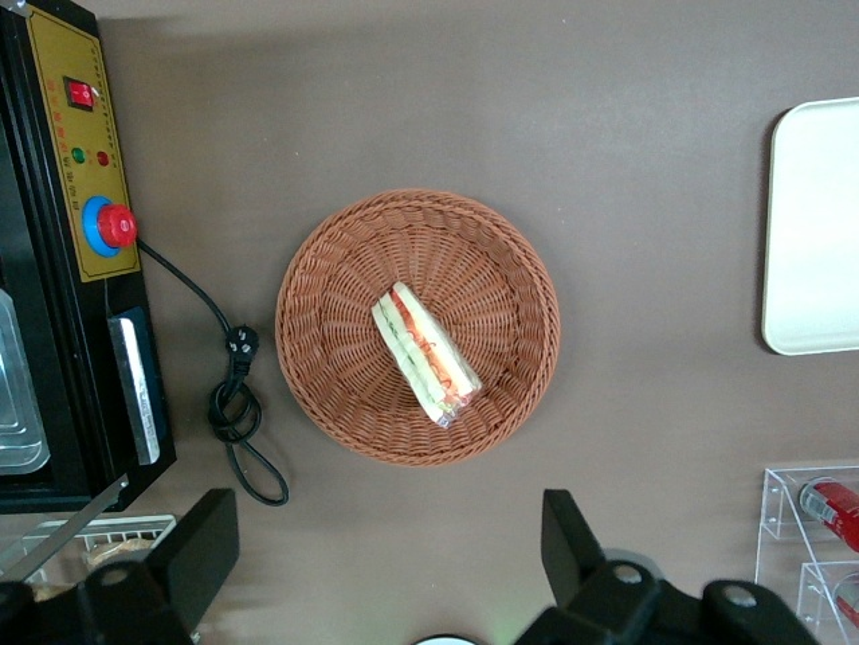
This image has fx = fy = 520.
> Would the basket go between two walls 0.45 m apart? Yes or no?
Yes
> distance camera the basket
0.544 m
